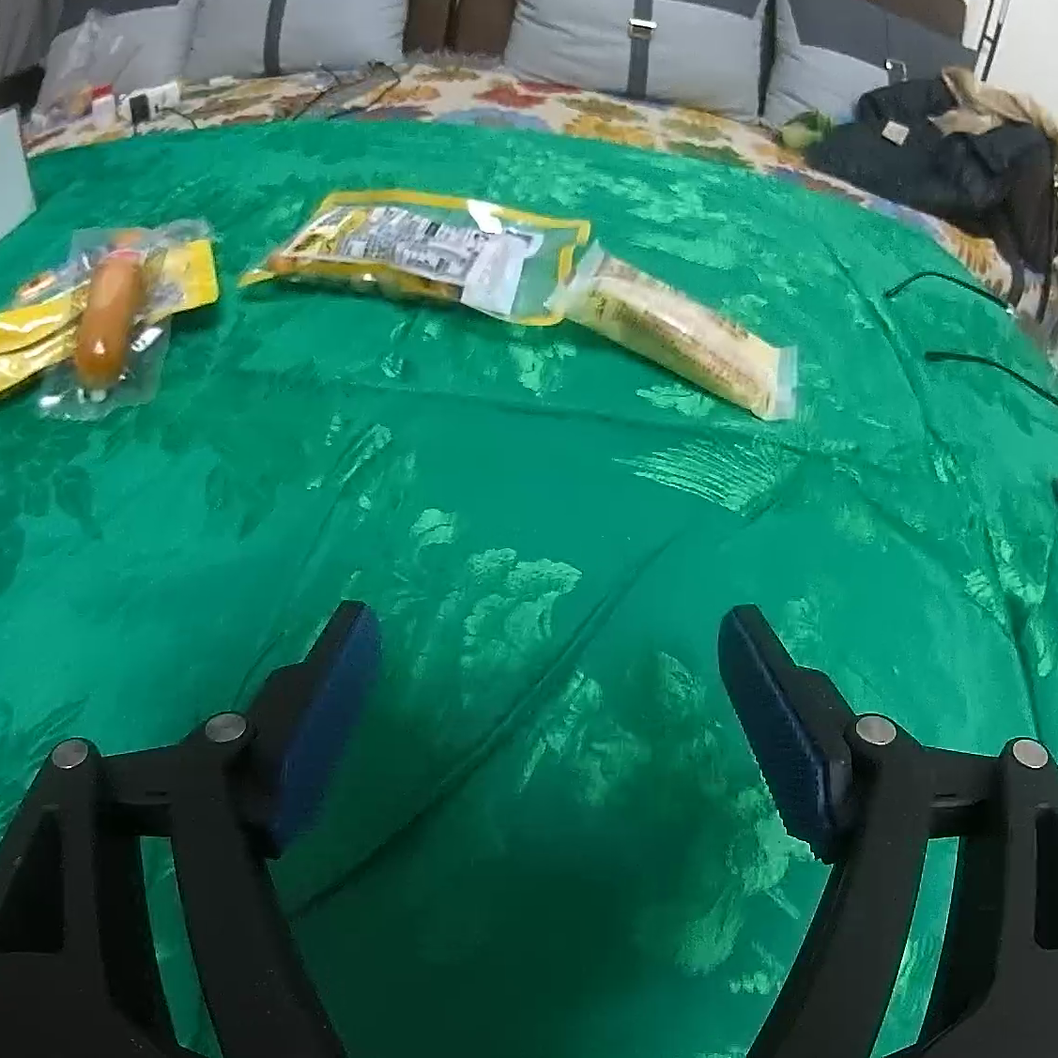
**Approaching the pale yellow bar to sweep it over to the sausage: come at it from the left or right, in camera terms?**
right

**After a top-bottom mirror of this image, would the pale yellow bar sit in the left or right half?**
right

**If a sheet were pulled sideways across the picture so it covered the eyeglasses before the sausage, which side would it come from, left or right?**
right

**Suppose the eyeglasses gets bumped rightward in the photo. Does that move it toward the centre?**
no

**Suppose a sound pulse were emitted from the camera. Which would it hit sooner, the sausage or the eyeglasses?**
the sausage

